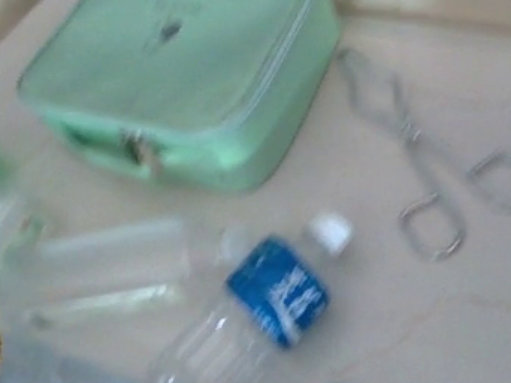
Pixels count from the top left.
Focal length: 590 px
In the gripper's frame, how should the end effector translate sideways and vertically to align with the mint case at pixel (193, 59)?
To center the mint case at pixel (193, 59) on the tool axis, the gripper moves 7.7 centimeters left and 10.6 centimeters down.
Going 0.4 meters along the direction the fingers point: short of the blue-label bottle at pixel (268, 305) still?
no
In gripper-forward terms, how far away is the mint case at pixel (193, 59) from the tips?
About 39.6 centimeters.
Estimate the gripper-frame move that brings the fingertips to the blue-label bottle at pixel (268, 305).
You'd move 1.0 centimeters left, 19.8 centimeters down and 20.7 centimeters forward.
